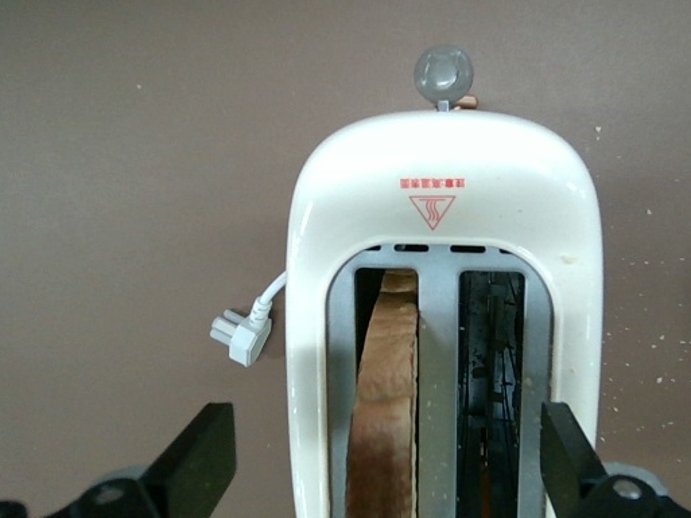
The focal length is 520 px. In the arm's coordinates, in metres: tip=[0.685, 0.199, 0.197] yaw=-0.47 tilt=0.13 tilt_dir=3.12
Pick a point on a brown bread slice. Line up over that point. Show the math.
Brown bread slice: pixel (387, 407)
Going straight down, the gripper lands at: (389, 414)
Offset right in the image: about 0.001 m
Offset up in the image: about 0.005 m
Image right, in the arm's axes = (cos(yaw), sin(yaw)) = (cos(-0.47), sin(-0.47)) = (0.892, -0.453)
Image up, in the arm's axes = (-sin(yaw), cos(yaw)) = (0.453, 0.892)
Move = offset right * image right + offset up * image up = 0.001 * (0.892, -0.453) + 0.005 * (0.453, 0.892) = (0.003, 0.004) m
Goal = tip + move = (0.685, 0.199) + (0.003, 0.004) = (0.688, 0.203) m
Length of the move = sqrt(0.003^2 + 0.004^2) = 0.005 m
Already lined up (within 0.02 m)? 0.005 < 0.02, so yes
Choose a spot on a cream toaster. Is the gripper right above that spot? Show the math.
Cream toaster: pixel (442, 292)
Going straight down, the gripper lands at: (389, 414)
Offset right in the image: about 0.014 m
Offset up in the image: about 0.026 m
Image right, in the arm's axes = (cos(yaw), sin(yaw)) = (cos(-0.47), sin(-0.47)) = (0.892, -0.453)
Image up, in the arm's axes = (-sin(yaw), cos(yaw)) = (0.453, 0.892)
Move = offset right * image right + offset up * image up = 0.014 * (0.892, -0.453) + 0.026 * (0.453, 0.892) = (0.024, 0.017) m
Goal = tip + move = (0.685, 0.199) + (0.024, 0.017) = (0.709, 0.216) m
Length of the move = sqrt(0.024^2 + 0.017^2) = 0.029 m
Lined up (within 0.02 m)? 0.029 >= 0.02, so no
